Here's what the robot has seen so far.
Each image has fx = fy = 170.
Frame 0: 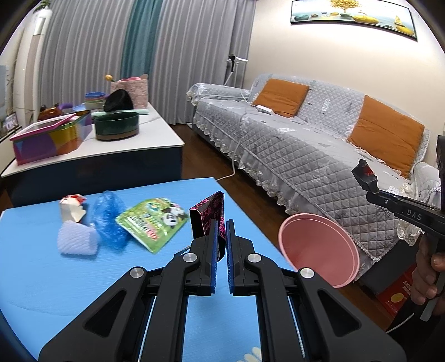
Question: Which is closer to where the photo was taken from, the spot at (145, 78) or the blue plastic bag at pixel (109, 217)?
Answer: the blue plastic bag at pixel (109, 217)

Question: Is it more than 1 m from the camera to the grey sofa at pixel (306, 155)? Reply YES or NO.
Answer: NO

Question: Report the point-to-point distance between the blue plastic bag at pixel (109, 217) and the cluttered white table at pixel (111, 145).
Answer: approx 0.209 m

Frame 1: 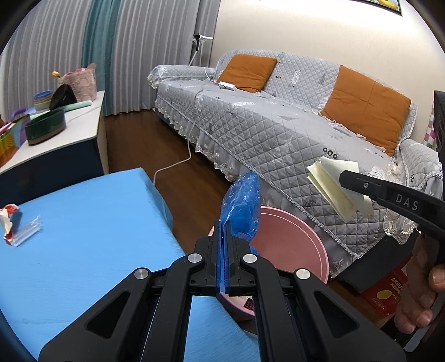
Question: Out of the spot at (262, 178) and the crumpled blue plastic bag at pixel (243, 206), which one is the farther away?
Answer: The spot at (262, 178) lies farther out.

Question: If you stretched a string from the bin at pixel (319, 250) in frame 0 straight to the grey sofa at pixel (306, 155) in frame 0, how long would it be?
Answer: About 0.397 m apart.

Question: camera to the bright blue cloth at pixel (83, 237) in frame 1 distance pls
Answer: The bright blue cloth at pixel (83, 237) in frame 1 sits about 0.202 m away.

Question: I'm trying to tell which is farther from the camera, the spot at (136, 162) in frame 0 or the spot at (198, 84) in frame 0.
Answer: The spot at (198, 84) in frame 0 sits farther back.

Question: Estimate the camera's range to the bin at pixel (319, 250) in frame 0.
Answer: About 0.457 m from the camera.

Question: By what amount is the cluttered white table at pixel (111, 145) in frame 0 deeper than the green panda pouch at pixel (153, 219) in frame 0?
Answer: The cluttered white table at pixel (111, 145) in frame 0 sits 0.066 m further back.

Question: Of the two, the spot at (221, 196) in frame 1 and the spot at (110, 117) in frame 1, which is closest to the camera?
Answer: The spot at (221, 196) in frame 1 is the nearer one.

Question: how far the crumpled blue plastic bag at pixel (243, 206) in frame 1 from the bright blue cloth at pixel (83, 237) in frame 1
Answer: It's about 0.269 m.

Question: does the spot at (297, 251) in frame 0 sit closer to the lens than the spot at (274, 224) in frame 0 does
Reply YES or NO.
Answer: YES

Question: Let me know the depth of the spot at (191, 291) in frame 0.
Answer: Somewhere near 0.064 m.

